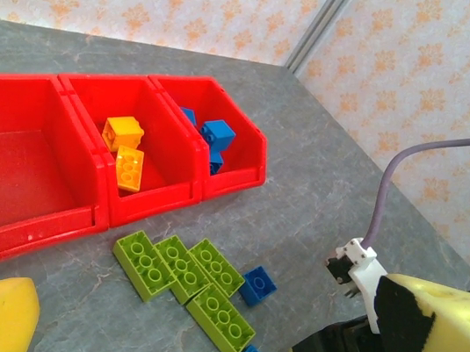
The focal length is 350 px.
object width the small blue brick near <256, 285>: 3.7 cm
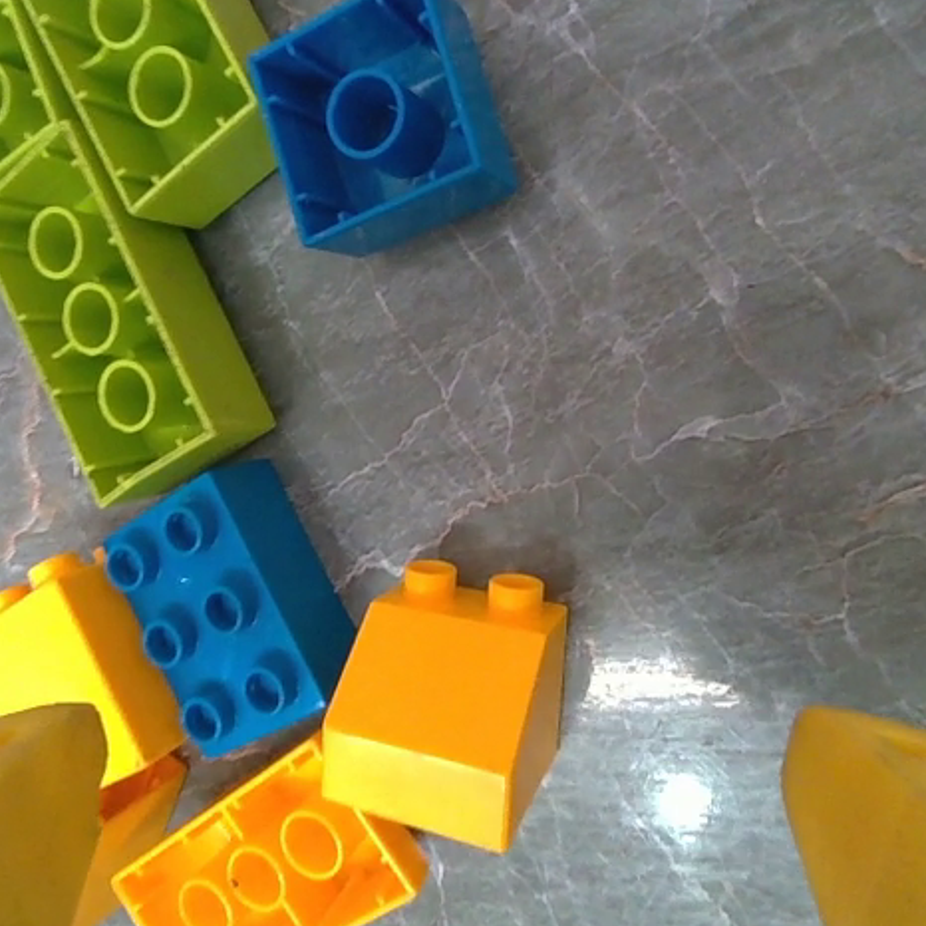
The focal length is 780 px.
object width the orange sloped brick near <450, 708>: 3.8 cm
